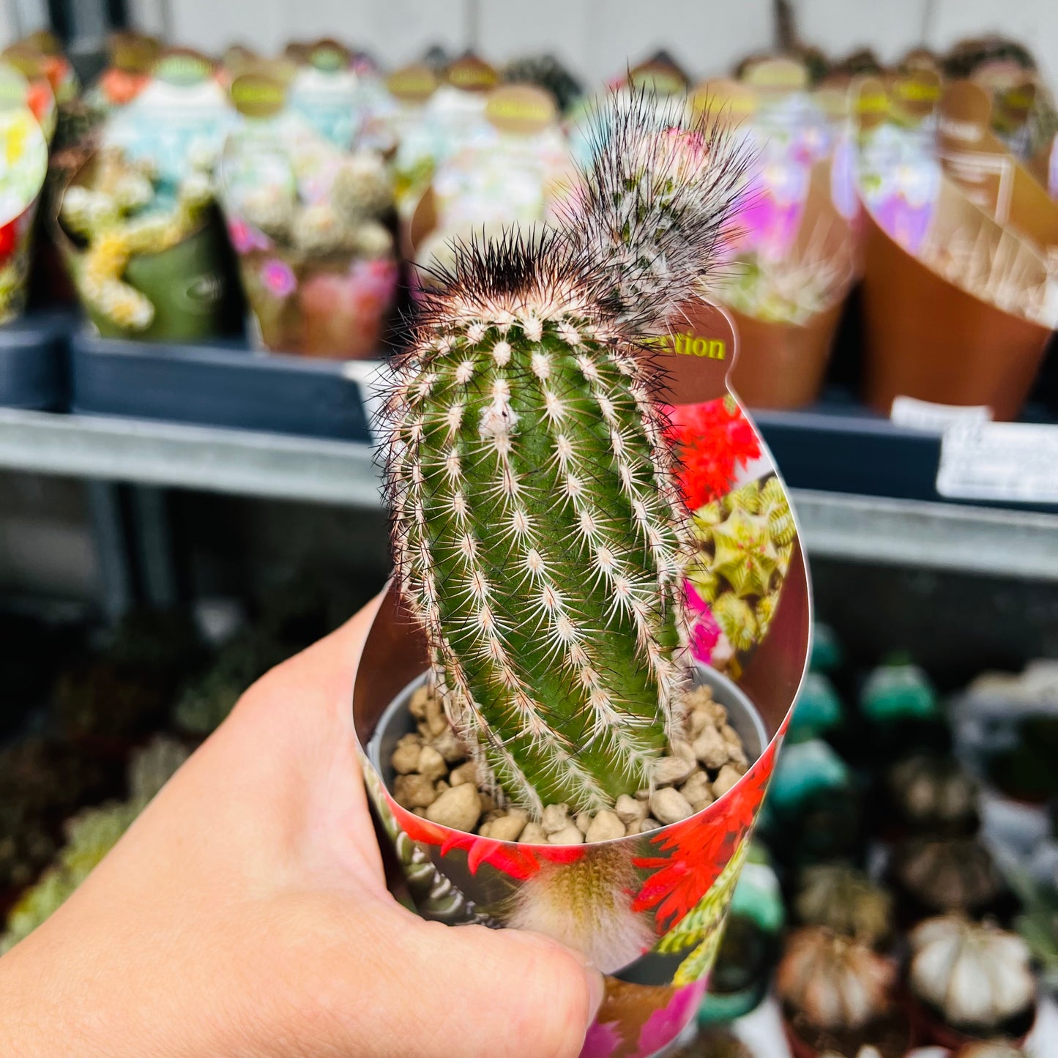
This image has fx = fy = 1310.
farther from camera: point (638, 543) or the plastic nursery pot at pixel (166, 280)?
Answer: the plastic nursery pot at pixel (166, 280)
How far away does the pot with floral print at pixel (307, 230) sit from the point where this was shot?
Answer: 498 millimetres
Where along the depth axis is the terracotta pot at pixel (783, 359), counting from the camera?
Answer: 473 millimetres
